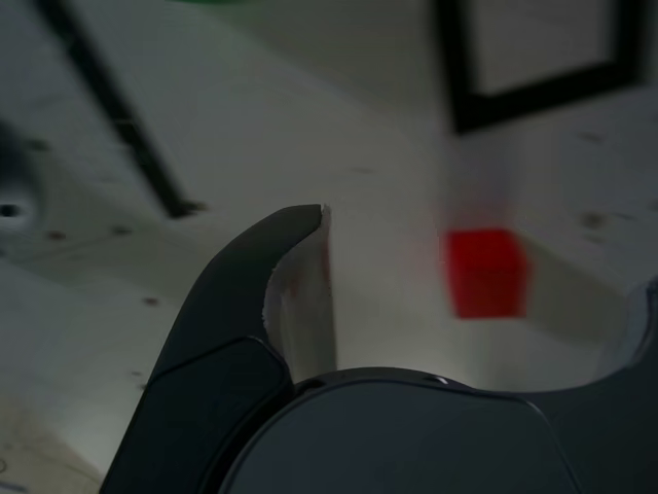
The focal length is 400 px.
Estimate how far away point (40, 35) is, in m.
0.213
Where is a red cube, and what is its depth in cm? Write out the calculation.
Pixel: (485, 272)
Endpoints: (446, 274), (528, 271)
Apparent size = √((528 - 446)² + (274 - 271)²) = 82 px
Physical size ≈ 4.7 cm
Depth = focal length · physical size / apparent size = 400 · 4.7 / 82 = 22.9 cm
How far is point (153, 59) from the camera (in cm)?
21.6
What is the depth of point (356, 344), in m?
0.331
